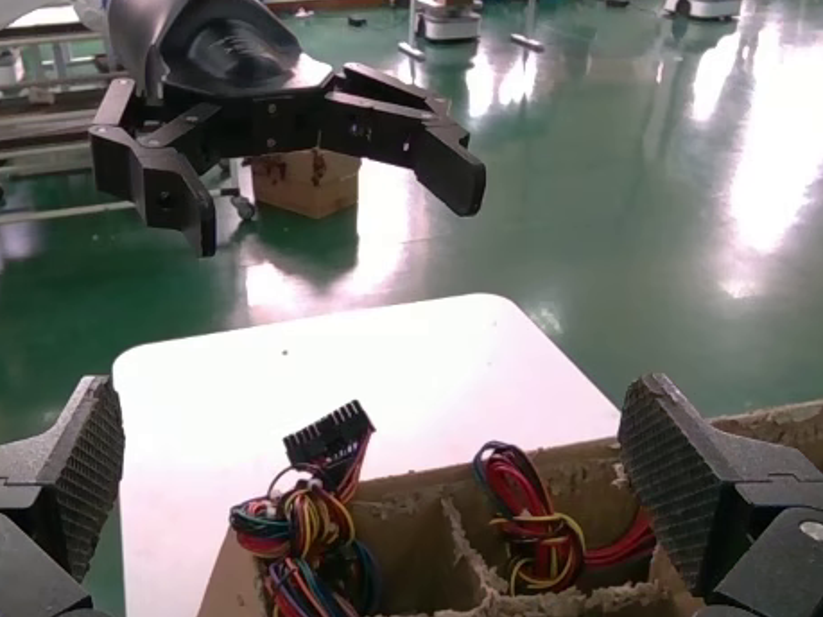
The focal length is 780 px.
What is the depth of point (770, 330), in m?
2.315
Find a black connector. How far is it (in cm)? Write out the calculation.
Location: (334, 436)
Edges: (290, 462), (369, 419)
Apparent size = sqrt((369 - 290)^2 + (462 - 419)^2) = 90 px
True size: about 5.1 cm
Distance = focal length * true size / apparent size = 780 * 5.1 / 90 = 44.2 cm
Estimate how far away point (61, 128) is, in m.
2.823
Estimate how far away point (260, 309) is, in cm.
254.1
